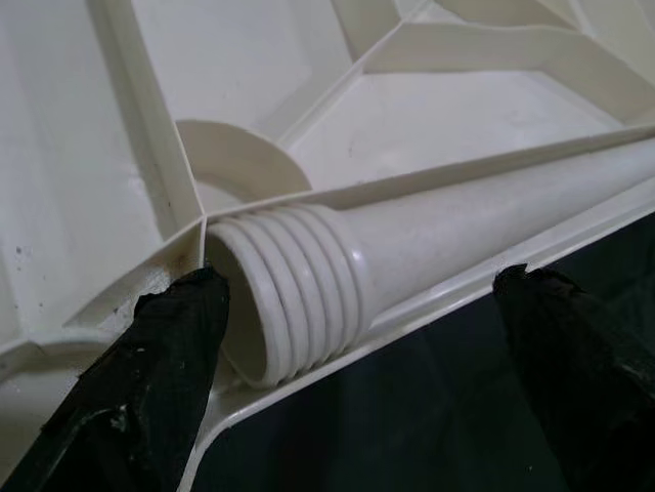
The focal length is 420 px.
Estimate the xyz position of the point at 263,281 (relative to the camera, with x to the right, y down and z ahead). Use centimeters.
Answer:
(-1.4, 0.9, 9.3)

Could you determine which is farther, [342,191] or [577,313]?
[342,191]

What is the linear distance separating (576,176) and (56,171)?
0.186 meters

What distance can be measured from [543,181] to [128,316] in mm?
148

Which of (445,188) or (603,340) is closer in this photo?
(603,340)

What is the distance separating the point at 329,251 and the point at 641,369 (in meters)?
0.063

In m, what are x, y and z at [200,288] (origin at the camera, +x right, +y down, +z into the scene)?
(-0.026, 0.010, 0.086)

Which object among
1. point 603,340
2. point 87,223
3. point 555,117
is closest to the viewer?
point 603,340

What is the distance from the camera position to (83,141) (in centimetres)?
11.5

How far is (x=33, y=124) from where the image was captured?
0.111 metres

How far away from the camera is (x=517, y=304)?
3.52 inches

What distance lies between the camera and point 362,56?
17.1 cm

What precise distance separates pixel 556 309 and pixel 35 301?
0.369 feet

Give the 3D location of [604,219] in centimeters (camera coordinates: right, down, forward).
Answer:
(14.0, -1.1, 20.7)

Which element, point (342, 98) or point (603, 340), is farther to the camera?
point (342, 98)

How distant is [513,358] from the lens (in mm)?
90

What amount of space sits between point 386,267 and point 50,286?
8.4 centimetres

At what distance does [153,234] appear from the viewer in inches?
4.54

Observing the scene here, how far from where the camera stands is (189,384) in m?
0.075

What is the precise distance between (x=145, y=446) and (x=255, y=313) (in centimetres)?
3.7

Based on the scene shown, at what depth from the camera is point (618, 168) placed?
0.618 feet

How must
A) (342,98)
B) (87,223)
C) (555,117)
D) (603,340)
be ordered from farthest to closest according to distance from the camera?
1. (555,117)
2. (342,98)
3. (87,223)
4. (603,340)

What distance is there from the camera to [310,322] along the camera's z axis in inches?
3.87
